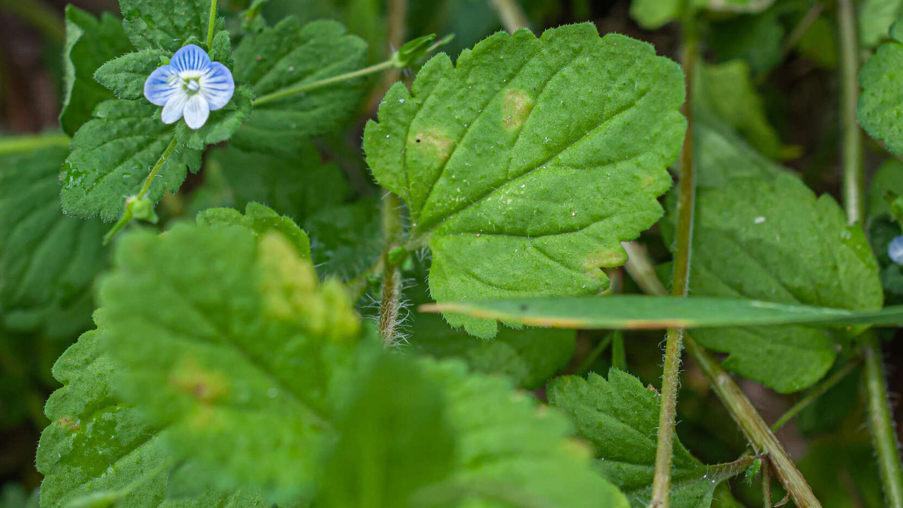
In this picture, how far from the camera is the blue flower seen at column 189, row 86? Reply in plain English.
In camera coordinates, the blue flower seen at column 189, row 86 has a depth of 10.0 centimeters.

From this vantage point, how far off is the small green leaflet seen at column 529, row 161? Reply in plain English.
The small green leaflet seen at column 529, row 161 appears at a camera distance of 10.1 centimeters.

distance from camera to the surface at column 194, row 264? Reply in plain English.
The surface at column 194, row 264 lies at roughly 8.3 centimeters from the camera.

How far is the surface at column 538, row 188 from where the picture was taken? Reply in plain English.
The z-distance from the camera to the surface at column 538, row 188 is 10.1 centimeters.

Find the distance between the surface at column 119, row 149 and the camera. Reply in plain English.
Looking through the camera, the surface at column 119, row 149 is about 10.1 centimeters away.

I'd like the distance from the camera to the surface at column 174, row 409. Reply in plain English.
The distance between the camera and the surface at column 174, row 409 comes out to 8.2 centimeters.

